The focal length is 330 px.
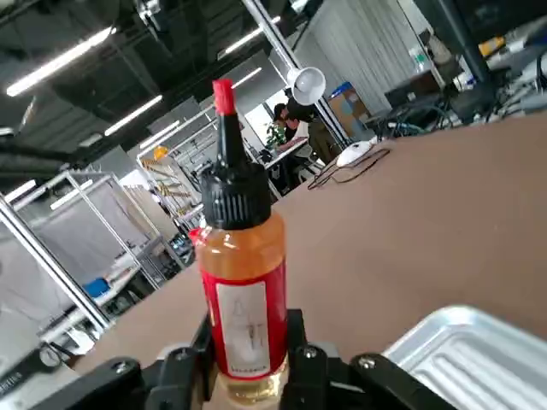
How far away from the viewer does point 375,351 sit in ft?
0.990

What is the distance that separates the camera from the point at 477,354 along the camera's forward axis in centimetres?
23.6

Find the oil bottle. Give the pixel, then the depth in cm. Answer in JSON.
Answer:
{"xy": [243, 295], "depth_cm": 10.8}

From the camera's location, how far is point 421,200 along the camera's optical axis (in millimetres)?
526

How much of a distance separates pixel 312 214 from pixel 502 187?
18.19 inches

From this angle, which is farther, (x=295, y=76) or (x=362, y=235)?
(x=295, y=76)

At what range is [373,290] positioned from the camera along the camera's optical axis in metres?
0.391

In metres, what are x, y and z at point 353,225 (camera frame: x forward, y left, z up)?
(0.612, -0.145, -0.034)

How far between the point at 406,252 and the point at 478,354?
0.192 meters

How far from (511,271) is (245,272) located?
288 mm

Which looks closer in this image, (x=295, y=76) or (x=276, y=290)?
(x=276, y=290)

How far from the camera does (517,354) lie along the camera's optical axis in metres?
0.218

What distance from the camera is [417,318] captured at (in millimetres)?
308

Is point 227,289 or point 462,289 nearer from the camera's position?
point 227,289

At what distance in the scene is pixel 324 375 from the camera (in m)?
0.095

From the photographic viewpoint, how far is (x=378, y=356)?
4.01 inches

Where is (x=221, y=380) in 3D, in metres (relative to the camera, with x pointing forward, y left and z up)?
(0.132, 0.021, -0.070)

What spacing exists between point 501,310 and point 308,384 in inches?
9.73
